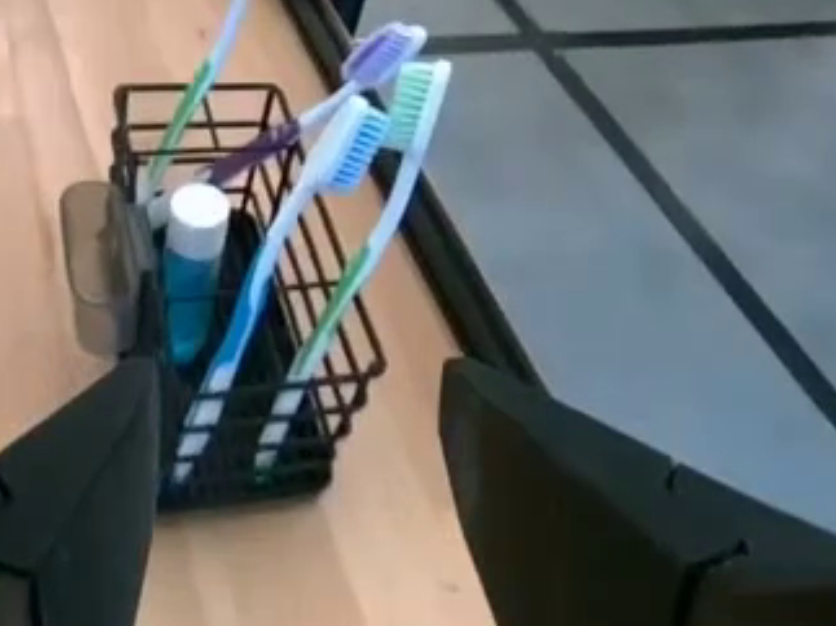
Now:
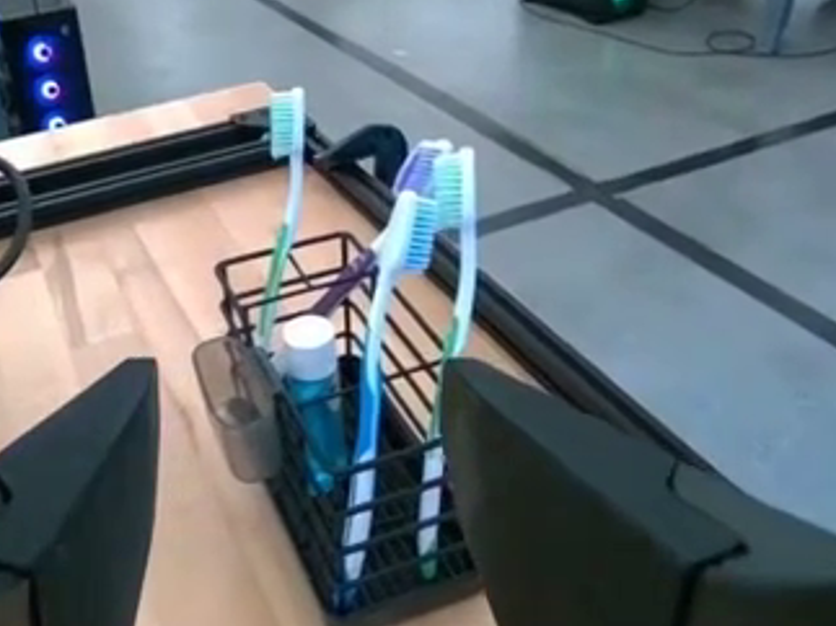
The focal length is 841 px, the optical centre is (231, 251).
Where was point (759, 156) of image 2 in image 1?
[701, 49]
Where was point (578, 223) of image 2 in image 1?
[512, 70]
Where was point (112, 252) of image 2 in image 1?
[12, 8]
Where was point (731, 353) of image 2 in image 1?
[604, 234]
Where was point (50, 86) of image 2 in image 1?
out of view
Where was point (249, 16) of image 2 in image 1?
out of view
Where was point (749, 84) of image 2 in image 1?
out of view
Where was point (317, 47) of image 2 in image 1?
out of view
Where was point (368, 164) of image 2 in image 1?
out of view
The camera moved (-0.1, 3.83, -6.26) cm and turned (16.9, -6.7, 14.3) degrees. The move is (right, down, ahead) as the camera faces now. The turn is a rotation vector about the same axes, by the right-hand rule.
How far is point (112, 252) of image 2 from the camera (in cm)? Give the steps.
In image 1: (12, 8)
Lens distortion: small
Without the rotation = (12, 8) rotated by (-16.9, 6.7, -14.3) degrees = (99, 309)
Shift in y = 309 − 252 = 57 px
Pixels from centre = 309 − 251 = 58 px
Depth = (focal length × move down − pixels from centre × move ahead) / shift = (841 × 3.83 − 58 × (-6.26)) / 57 = (3221.03 − (-363.08)) / 57 = 3584.11 / 57 = 62.9 cm
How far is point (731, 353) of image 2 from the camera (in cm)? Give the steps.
In image 1: (604, 234)
Lens distortion: small
Without the rotation = (604, 234) rotated by (-16.9, 6.7, -14.3) degrees = (753, 377)
Shift in y = 377 − 353 = 24 px
Pixels from centre = 377 − 251 = 126 px
Depth = (focal length × move down − pixels from centre × move ahead) / shift = (841 × 3.83 − 126 × (-6.26)) / 24 = (3221.03 − (-788.76)) / 24 = 4009.79 / 24 = 167.1 cm
